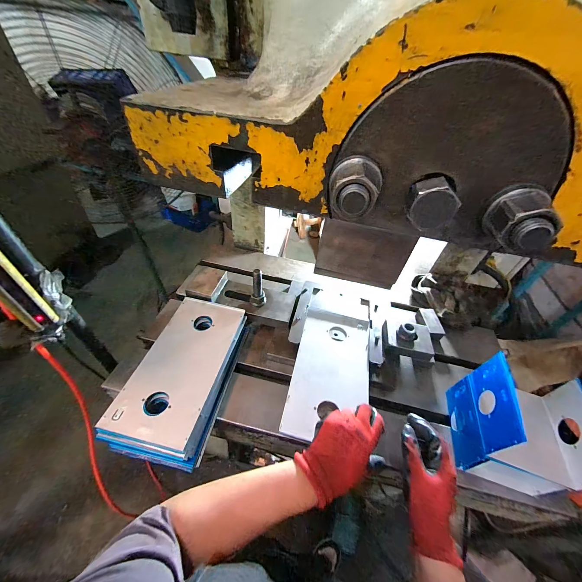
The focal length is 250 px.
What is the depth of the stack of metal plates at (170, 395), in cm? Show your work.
Endpoints: (198, 299), (141, 459)
True span ~ 32.9 cm
Span in the image = sqrt((198 - 141)**2 + (459 - 299)**2) = 170 px
Depth = focal length * true span / span in the image = 250 * 32.9 / 170 = 48.4 cm
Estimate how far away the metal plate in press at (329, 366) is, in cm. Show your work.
Endpoints: (345, 295), (310, 442)
True span ~ 31.4 cm
Span in the image = sqrt((345 - 310)**2 + (442 - 295)**2) = 151 px
Depth = focal length * true span / span in the image = 250 * 31.4 / 151 = 52.0 cm
